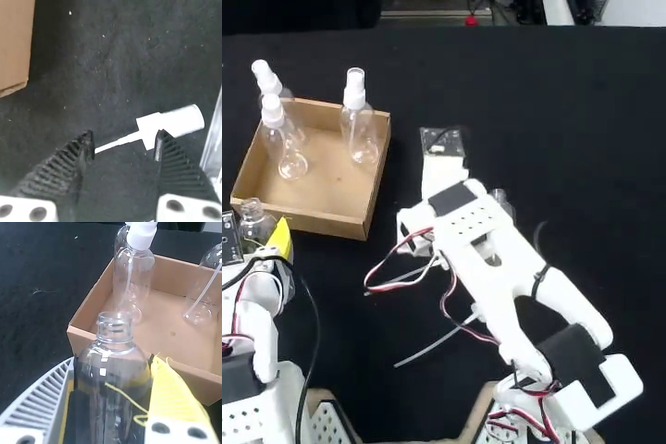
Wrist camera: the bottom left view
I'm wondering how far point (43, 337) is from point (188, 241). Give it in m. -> 0.334m.
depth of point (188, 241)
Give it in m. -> 0.418m.
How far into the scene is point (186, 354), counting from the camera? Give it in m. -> 0.259m.
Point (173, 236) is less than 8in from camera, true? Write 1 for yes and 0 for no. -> 0
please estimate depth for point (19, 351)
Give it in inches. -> 10.2in.
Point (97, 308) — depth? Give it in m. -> 0.275m.
